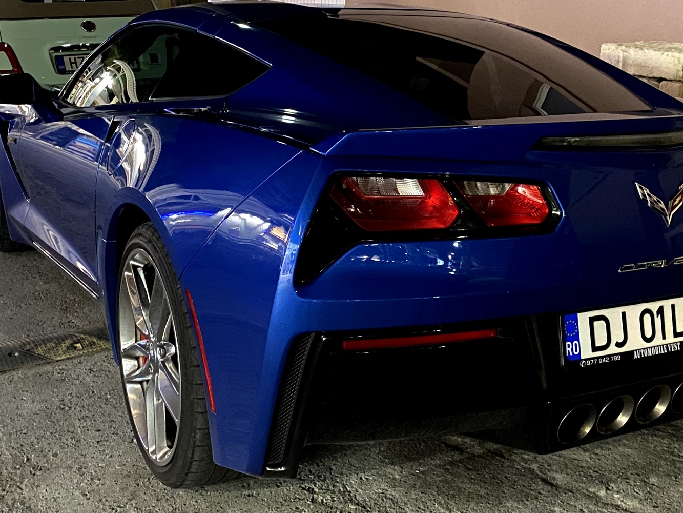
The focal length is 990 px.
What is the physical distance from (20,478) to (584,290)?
1.78 metres

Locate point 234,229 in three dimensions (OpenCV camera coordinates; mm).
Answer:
(-255, -68, 2432)

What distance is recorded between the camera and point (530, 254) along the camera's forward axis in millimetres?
2265

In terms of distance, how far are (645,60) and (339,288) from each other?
13.3ft

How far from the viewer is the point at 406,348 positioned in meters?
2.28

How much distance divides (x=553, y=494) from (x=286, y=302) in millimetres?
1108

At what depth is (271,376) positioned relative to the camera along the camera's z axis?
2330 millimetres

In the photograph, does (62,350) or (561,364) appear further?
(62,350)

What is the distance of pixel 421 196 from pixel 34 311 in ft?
9.18

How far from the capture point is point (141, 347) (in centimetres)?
311

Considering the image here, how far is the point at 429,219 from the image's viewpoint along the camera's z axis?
7.37ft

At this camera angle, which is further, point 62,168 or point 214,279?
point 62,168

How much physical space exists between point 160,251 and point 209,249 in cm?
34

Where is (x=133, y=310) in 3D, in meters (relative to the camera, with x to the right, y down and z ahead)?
(-0.64, 0.16, 3.16)

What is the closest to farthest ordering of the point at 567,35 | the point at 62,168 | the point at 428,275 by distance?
1. the point at 428,275
2. the point at 62,168
3. the point at 567,35

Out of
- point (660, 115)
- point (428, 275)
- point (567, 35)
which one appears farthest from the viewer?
point (567, 35)

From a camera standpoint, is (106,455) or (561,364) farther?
(106,455)

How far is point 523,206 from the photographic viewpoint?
2.28m

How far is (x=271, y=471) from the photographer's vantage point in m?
2.48

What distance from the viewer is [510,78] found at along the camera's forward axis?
3076mm

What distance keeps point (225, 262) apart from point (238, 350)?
0.70ft

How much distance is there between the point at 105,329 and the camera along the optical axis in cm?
435

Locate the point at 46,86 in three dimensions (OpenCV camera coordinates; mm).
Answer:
(-2087, -1211, 7224)
